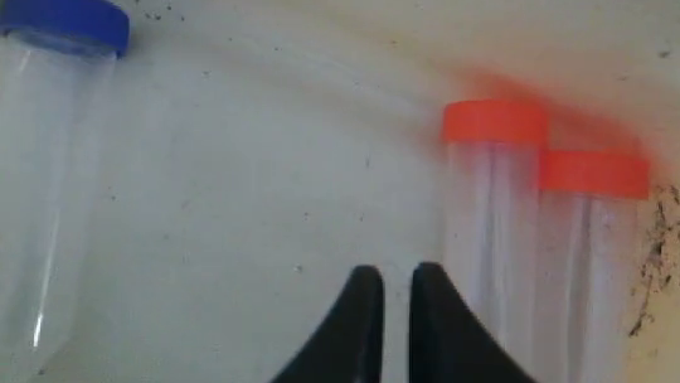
**How far left or right should I steer the arm to line up with the blue cap?**
9.8 centimetres left.

**Is the blue cap still farther away than 4 centimetres along the line the tool tip is pointing? Yes or no?**
Yes.

